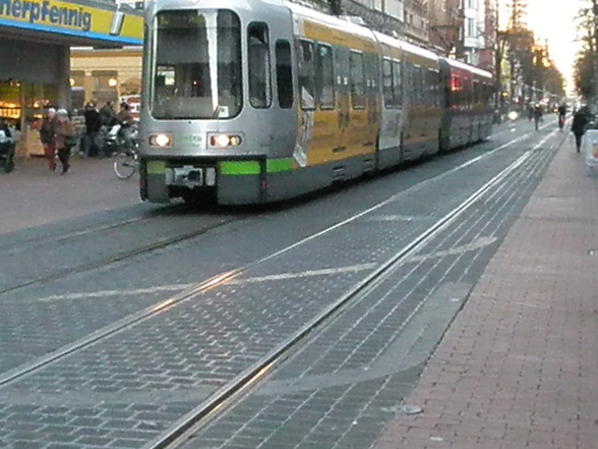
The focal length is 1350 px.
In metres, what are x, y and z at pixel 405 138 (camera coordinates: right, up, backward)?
(2.62, 2.11, -33.33)

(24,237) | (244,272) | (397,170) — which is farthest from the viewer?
(397,170)

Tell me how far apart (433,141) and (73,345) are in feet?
98.1

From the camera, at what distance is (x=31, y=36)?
37.2m

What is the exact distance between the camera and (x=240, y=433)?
7.40 meters

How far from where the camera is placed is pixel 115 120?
4268cm

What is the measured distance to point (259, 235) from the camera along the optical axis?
18.0m

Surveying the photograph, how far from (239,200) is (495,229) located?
3.90 m

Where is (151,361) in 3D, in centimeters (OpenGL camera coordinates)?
(-103, -95, -938)

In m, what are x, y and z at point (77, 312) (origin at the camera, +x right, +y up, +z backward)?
(-1.90, -0.75, -11.57)

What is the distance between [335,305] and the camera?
1173cm

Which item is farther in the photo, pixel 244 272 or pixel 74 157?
pixel 74 157

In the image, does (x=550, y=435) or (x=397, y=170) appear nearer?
(x=550, y=435)

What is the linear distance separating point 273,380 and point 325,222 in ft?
36.4

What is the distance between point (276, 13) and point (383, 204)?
13.5 ft

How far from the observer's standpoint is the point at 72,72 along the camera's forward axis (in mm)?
60789

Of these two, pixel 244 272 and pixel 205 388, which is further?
pixel 244 272

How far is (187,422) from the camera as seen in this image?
7.57m

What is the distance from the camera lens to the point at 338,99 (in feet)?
81.0

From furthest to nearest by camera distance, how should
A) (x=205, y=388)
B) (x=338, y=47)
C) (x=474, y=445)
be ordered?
(x=338, y=47) > (x=205, y=388) > (x=474, y=445)

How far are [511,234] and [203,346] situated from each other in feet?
29.5

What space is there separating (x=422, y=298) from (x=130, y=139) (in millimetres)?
21461

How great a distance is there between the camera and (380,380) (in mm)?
8758
